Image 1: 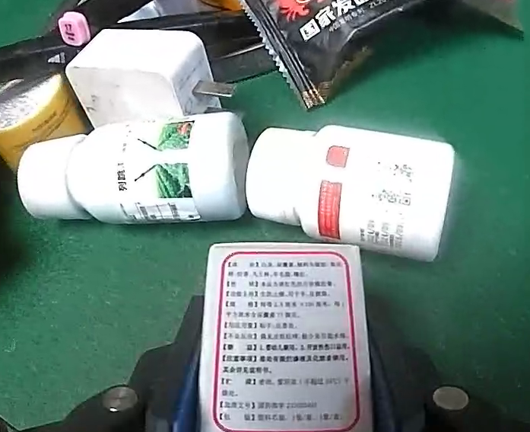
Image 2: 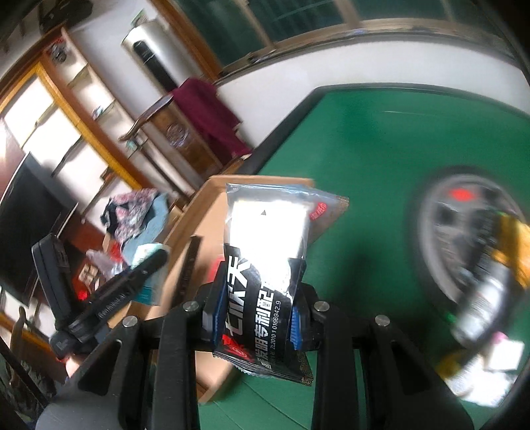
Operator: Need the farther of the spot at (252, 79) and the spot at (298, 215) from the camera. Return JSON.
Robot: {"result": "spot at (252, 79)"}
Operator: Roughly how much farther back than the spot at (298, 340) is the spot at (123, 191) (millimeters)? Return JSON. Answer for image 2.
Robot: {"result_mm": 1365}
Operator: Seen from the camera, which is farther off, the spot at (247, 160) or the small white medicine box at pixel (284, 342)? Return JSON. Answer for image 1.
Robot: {"result": "spot at (247, 160)"}
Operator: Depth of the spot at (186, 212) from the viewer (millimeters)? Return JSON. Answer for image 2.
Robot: {"result_mm": 329}
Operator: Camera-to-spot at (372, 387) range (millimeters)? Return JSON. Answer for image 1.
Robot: {"result_mm": 89}
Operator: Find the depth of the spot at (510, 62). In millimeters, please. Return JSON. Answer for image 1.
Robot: {"result_mm": 188}
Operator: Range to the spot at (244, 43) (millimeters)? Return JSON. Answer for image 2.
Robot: {"result_mm": 1094}
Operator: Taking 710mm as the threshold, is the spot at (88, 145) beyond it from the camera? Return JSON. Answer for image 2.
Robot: {"result": true}
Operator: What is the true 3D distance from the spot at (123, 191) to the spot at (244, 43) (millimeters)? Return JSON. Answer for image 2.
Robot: {"result_mm": 1503}
